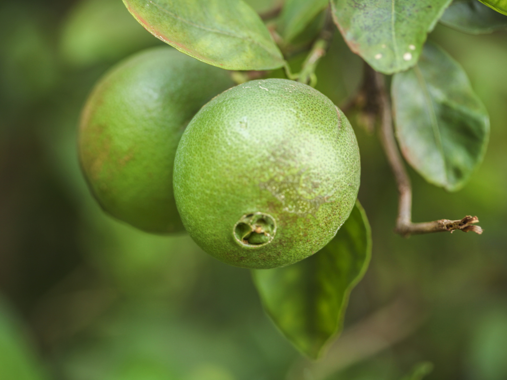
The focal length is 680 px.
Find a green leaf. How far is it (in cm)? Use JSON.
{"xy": [317, 286], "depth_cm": 25.4}
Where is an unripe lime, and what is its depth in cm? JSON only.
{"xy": [265, 173], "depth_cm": 19.1}
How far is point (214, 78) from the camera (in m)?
0.251
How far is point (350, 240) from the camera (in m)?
0.232
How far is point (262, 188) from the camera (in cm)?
19.1
